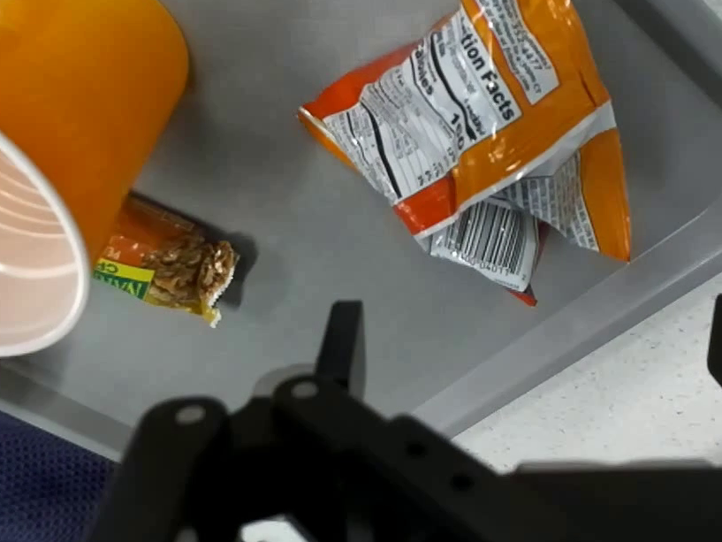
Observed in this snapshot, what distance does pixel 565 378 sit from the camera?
0.341 m

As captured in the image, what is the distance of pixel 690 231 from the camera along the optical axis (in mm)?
268

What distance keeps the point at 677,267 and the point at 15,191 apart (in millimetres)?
260

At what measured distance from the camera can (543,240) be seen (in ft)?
0.916

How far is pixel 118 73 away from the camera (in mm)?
194

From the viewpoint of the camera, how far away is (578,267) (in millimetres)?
289

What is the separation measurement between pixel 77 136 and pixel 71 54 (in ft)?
0.094

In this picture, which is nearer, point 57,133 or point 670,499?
point 670,499

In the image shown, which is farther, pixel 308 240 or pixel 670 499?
pixel 308 240

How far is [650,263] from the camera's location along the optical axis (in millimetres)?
280

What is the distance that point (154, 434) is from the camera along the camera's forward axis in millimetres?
107

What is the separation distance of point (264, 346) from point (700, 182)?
0.749 ft

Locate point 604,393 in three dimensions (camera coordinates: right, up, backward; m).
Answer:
(0.132, -0.066, -0.344)

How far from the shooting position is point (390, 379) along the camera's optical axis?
358 mm

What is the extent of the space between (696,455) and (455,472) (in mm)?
342

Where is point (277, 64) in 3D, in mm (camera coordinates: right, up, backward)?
(-32, 79, -251)

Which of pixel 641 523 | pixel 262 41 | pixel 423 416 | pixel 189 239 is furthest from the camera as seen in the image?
pixel 423 416
